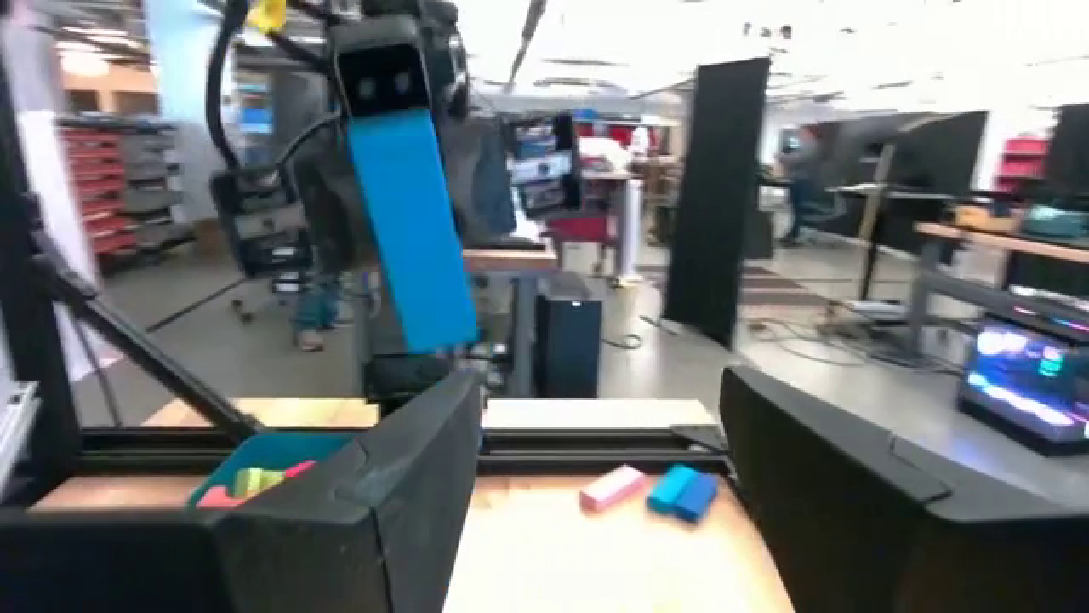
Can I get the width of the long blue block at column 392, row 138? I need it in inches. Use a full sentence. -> The true width of the long blue block at column 392, row 138 is 1.2 inches.
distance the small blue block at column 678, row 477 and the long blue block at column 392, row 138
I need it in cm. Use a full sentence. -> In the real scene, the small blue block at column 678, row 477 and the long blue block at column 392, row 138 are separated by 50.6 centimetres, point to point.
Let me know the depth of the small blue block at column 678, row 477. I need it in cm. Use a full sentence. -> The depth of the small blue block at column 678, row 477 is 59.3 centimetres.
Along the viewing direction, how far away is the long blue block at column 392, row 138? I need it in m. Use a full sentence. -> The distance from the camera to the long blue block at column 392, row 138 is 0.202 metres.
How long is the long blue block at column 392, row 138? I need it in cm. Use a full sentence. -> The actual length of the long blue block at column 392, row 138 is close to 9.1 centimetres.
